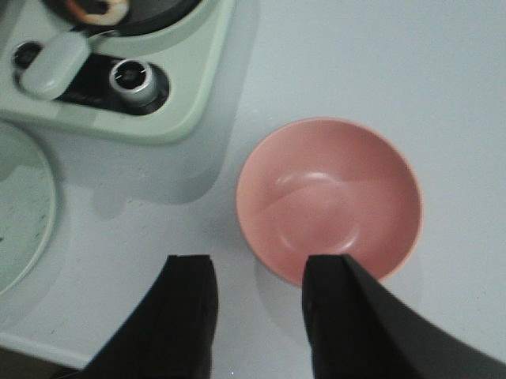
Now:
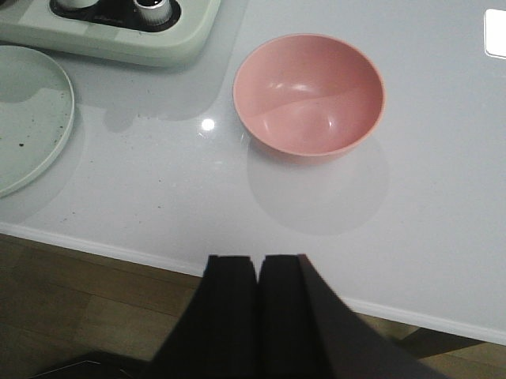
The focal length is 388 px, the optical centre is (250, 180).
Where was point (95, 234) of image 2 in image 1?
[85, 351]
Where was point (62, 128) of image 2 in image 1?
[44, 217]
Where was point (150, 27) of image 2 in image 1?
[135, 109]
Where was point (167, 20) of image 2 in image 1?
[154, 98]
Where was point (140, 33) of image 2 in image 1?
[123, 117]
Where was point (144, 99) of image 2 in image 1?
[135, 176]
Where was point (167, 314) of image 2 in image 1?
hidden
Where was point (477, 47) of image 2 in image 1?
out of view
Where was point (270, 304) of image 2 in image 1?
on the gripper
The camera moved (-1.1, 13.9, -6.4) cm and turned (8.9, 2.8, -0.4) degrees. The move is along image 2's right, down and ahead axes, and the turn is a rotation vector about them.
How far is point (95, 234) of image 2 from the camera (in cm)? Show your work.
In image 1: (85, 351)
Lens distortion: small
Without the rotation = (85, 351) rotated by (-8.9, -2.8, 0.4) degrees = (45, 433)
Parallax in y = 433 - 234 = 199 px
Pixels from centre = 433 - 180 = 253 px
Depth = (focal length * move down - pixels from centre * move ahead) / parallax = (388 * 13.9 - 253 * (-6.4)) / 199 = (5393.2 - (-1619.2)) / 199 = 7012.4 / 199 = 35.2 cm
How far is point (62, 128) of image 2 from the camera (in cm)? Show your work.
In image 1: (44, 217)
Lens distortion: small
Without the rotation = (44, 217) rotated by (-8.9, -2.8, 0.4) degrees = (12, 280)
Parallax in y = 280 - 128 = 152 px
Pixels from centre = 280 - 180 = 100 px
Depth = (focal length * move down - pixels from centre * move ahead) / parallax = (388 * 13.9 - 100 * (-6.4)) / 152 = (5393.2 - (-640)) / 152 = 6033.2 / 152 = 39.7 cm
